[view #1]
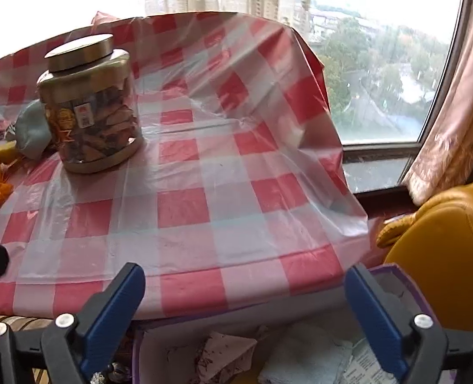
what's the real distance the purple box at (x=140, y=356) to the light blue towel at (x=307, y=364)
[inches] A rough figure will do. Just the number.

7

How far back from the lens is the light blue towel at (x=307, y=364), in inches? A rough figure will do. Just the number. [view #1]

10

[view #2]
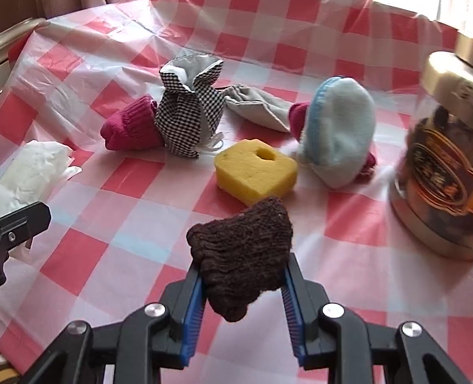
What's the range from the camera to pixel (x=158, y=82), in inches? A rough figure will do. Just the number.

15

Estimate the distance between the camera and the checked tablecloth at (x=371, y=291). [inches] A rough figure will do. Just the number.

7

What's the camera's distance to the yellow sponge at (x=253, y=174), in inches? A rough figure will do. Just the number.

9

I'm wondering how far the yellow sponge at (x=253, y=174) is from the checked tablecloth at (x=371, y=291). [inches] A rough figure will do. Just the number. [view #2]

5

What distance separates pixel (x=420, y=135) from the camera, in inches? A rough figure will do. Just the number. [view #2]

7

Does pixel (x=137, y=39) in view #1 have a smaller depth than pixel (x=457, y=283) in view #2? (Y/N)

N.

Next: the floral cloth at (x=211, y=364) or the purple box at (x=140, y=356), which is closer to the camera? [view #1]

purple box

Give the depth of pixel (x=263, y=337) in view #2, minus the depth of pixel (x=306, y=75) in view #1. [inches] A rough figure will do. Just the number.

-7

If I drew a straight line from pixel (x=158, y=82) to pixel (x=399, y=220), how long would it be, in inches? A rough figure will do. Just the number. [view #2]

15

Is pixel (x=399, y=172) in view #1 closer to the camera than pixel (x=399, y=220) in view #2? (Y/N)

N.

